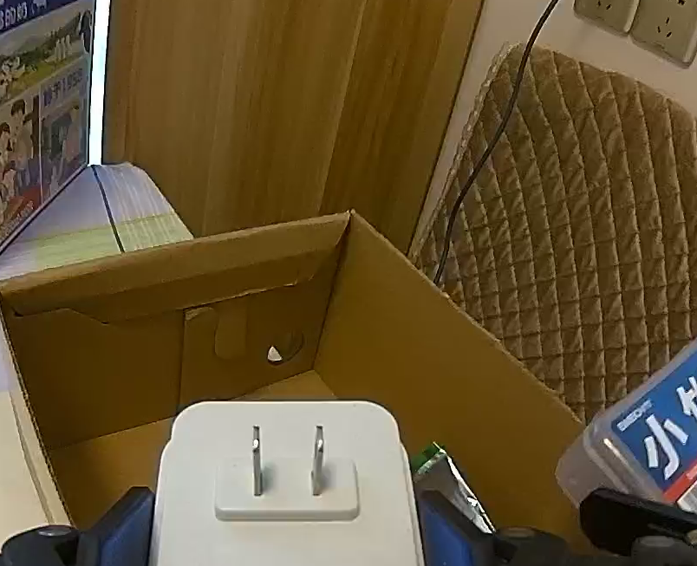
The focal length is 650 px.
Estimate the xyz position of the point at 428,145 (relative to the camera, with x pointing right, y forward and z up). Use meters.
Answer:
(0.117, 0.920, 0.200)

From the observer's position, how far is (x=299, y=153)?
2.576ft

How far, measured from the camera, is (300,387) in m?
0.438

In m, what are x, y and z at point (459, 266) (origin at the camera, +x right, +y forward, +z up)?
(0.144, 0.839, 0.023)

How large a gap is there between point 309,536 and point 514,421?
0.685ft

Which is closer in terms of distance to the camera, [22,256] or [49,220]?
[22,256]

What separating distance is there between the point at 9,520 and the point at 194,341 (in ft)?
0.485

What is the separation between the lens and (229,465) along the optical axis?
132mm

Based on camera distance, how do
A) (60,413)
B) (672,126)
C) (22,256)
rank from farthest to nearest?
1. (672,126)
2. (22,256)
3. (60,413)

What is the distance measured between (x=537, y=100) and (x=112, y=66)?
47.2 cm

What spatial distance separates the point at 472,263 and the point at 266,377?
462 mm

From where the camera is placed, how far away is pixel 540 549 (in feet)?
0.305

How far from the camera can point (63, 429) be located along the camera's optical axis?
0.340 meters

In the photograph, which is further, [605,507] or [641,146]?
[641,146]

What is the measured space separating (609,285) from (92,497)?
566 millimetres

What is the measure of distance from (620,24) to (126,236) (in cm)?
58.7

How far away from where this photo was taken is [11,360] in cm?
23.3

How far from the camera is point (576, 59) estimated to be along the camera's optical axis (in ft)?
2.288

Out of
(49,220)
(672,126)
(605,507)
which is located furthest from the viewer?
(672,126)

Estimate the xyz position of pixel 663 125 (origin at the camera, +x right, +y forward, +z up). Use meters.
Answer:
(0.331, 0.609, 0.170)

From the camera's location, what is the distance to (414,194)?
0.968m

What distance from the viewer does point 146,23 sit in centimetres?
57.0
